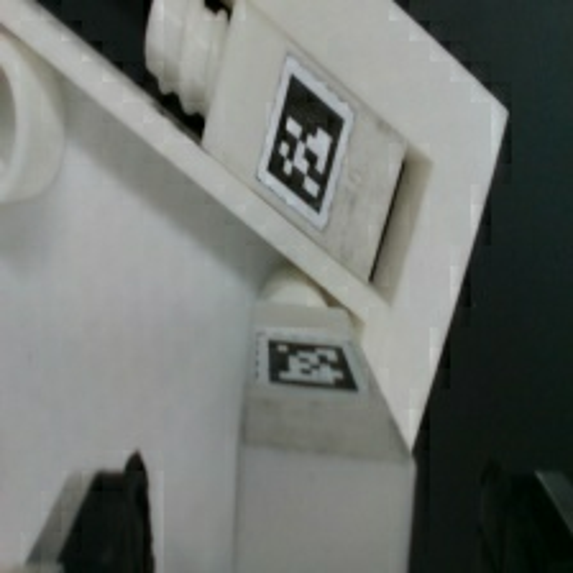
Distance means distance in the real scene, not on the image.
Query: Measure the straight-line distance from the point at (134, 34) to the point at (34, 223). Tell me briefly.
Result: About 0.057 m apart.
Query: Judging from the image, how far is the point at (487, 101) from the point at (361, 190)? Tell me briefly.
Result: Roughly 0.045 m in a straight line.
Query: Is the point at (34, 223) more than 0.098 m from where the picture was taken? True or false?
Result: true
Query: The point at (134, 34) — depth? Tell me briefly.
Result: It's roughly 0.157 m from the lens.
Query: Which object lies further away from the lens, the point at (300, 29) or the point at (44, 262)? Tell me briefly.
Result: It would be the point at (44, 262).
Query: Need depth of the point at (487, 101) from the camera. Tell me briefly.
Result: 0.136 m.
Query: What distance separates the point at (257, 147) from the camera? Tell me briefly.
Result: I'd estimate 0.135 m.
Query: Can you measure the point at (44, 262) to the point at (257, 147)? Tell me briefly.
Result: About 0.092 m.
